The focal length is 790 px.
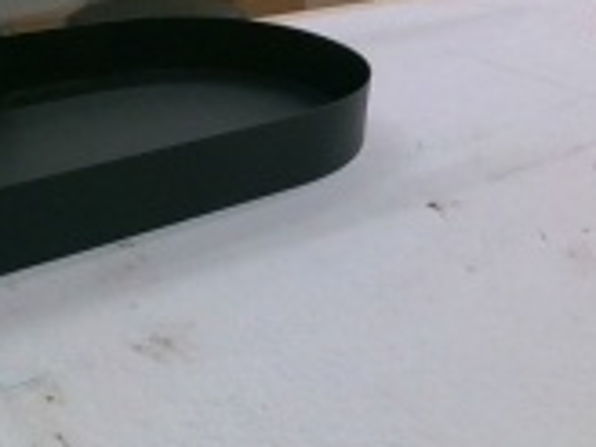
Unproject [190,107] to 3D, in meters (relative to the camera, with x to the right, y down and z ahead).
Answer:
(-0.052, -0.057, 0.376)

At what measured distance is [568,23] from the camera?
56.6cm

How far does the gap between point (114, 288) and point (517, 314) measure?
119 millimetres

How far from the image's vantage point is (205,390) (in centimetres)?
20.1

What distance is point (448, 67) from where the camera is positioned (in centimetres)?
45.8

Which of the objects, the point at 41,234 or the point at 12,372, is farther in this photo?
the point at 41,234

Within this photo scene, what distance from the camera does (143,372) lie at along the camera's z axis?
0.204 metres

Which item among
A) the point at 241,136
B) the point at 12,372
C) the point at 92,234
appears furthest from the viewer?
the point at 241,136

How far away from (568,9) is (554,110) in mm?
240

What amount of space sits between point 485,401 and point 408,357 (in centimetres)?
2.3

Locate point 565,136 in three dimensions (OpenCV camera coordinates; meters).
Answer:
(0.120, -0.041, 0.370)

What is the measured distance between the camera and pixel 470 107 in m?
0.401

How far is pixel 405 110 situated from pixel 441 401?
0.209 metres

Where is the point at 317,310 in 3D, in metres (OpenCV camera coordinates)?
(0.005, 0.025, 0.235)

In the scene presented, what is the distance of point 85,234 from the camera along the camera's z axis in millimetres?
251

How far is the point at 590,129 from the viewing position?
1.253 ft

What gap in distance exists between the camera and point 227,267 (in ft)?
0.825

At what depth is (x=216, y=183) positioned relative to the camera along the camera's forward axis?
0.910 feet

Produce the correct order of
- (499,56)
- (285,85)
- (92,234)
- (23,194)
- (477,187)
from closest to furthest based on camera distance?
1. (23,194)
2. (92,234)
3. (477,187)
4. (285,85)
5. (499,56)

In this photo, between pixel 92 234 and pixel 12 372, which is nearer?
pixel 12 372

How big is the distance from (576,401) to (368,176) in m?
0.134

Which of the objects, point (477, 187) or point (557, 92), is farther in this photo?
point (557, 92)

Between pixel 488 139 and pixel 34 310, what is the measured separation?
0.222m
